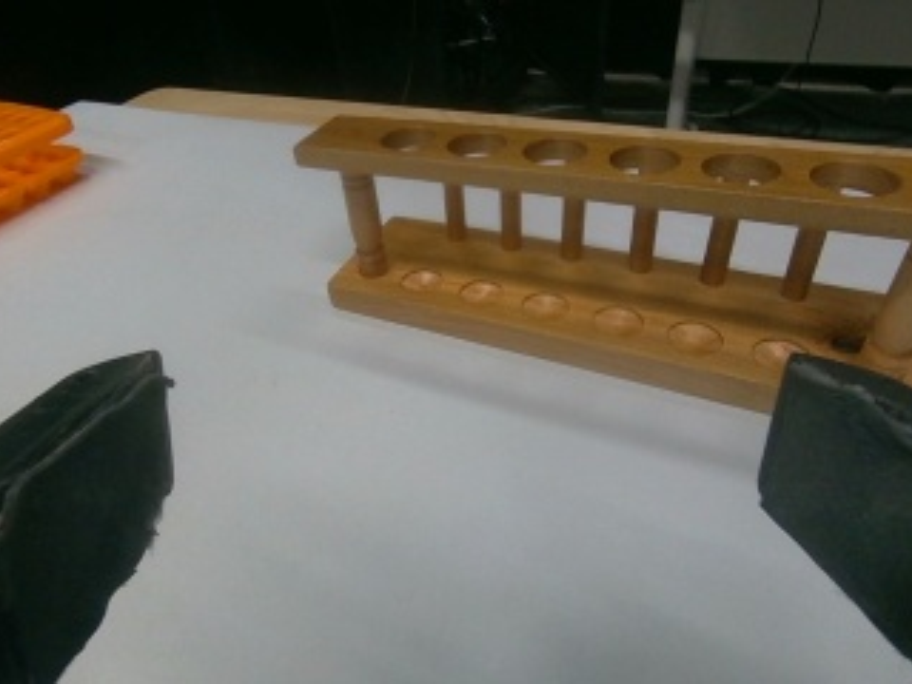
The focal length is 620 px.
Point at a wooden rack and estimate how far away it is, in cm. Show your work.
Pixel: (693, 329)
Edge pixels: (636, 379), (655, 137)
Apparent size = √((655 - 636)² + (379 - 137)²) = 243 px
Actual size ≈ 9.0 cm
Depth = focal length × actual size / apparent size = 620 × 9.0 / 243 = 23.0 cm
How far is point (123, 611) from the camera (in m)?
0.201
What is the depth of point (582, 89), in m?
1.685
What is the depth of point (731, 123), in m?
1.708
